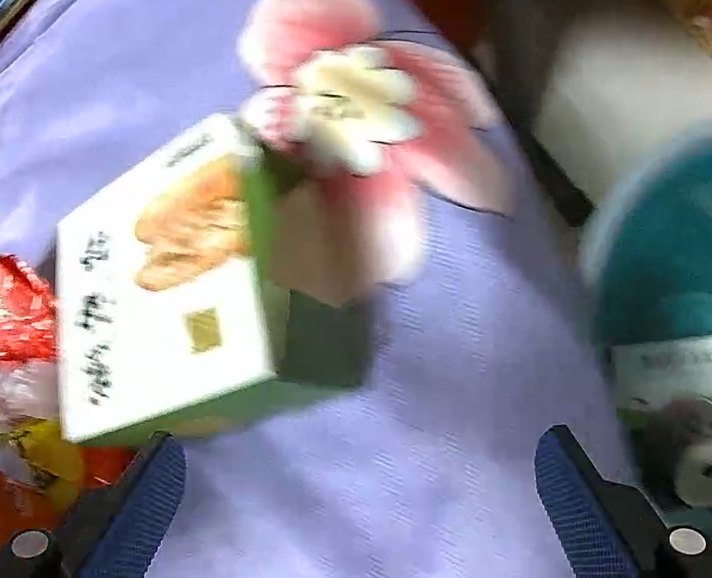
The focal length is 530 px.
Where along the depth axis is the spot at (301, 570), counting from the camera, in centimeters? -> 17.8 cm
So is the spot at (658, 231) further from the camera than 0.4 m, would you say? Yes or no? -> No
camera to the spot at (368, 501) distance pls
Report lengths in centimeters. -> 17.5 cm
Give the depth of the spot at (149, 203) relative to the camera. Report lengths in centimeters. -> 17.4 cm
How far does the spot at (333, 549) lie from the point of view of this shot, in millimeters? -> 175 mm
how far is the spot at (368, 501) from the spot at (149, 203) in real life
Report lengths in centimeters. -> 13.0 cm
